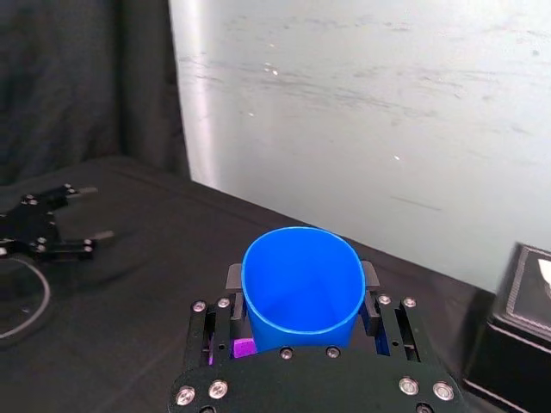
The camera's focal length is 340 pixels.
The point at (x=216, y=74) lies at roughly 90.8 centimetres from the camera.
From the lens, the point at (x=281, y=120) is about 83.6 centimetres away.
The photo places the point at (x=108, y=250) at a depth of 49.7 centimetres.
